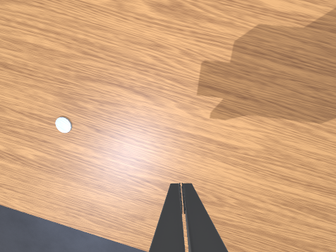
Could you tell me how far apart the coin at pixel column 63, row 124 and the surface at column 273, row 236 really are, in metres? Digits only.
0.275

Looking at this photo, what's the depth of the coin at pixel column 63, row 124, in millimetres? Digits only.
205

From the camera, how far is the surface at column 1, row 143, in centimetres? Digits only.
22.8

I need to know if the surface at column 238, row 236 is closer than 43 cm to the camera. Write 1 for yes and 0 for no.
1

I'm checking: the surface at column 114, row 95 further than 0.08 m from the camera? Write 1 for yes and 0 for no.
1

